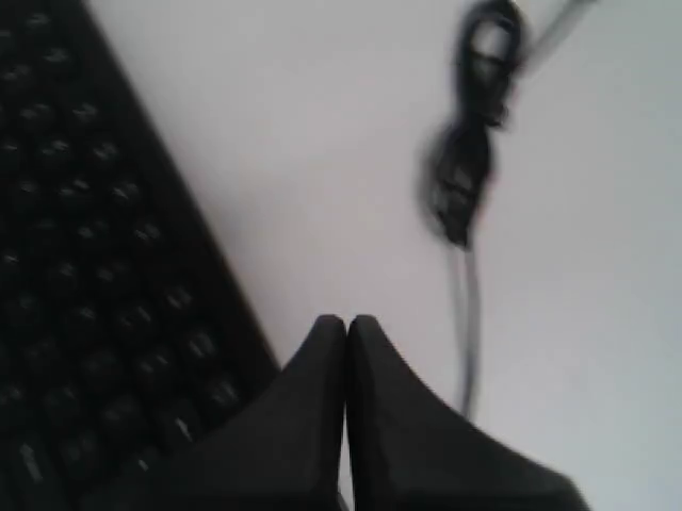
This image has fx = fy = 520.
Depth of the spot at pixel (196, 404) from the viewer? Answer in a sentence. The z-distance from the camera to the spot at pixel (196, 404) is 195mm.
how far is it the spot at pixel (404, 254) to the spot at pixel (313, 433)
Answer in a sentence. The estimated distance from the spot at pixel (313, 433) to the spot at pixel (404, 254) is 153mm.
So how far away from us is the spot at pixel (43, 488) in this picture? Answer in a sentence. From the look of it, the spot at pixel (43, 488) is 189mm from the camera.
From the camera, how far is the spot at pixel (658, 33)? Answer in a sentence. The spot at pixel (658, 33) lies at roughly 227mm from the camera.
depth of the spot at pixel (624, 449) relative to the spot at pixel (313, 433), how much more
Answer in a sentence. The range offset of the spot at pixel (624, 449) beyond the spot at pixel (313, 433) is 127mm.
